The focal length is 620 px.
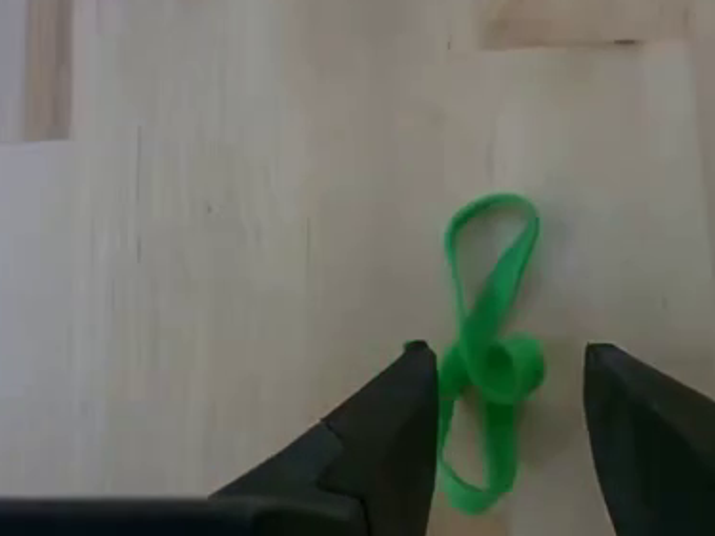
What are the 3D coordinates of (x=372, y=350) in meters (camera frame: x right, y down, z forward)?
(0.003, 0.016, 0.122)

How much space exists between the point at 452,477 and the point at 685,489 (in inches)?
2.13

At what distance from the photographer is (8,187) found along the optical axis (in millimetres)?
140

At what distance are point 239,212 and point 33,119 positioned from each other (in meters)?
0.05

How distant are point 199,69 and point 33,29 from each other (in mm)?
38

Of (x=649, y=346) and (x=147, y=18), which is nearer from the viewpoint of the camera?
(x=649, y=346)

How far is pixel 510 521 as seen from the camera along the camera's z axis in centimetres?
11.3

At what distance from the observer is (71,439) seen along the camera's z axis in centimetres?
13.2

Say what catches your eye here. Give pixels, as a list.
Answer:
- bright green rubber band [490, 363]

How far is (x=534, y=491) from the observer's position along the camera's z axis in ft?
0.37

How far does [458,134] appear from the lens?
0.12 meters

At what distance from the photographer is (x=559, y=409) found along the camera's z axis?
0.11 meters

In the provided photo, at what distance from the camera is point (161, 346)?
0.427ft

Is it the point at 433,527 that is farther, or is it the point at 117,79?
the point at 117,79

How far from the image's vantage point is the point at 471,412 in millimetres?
116

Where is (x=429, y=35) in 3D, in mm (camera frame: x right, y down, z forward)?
(15, -48, 127)

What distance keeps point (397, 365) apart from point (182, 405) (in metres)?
0.05
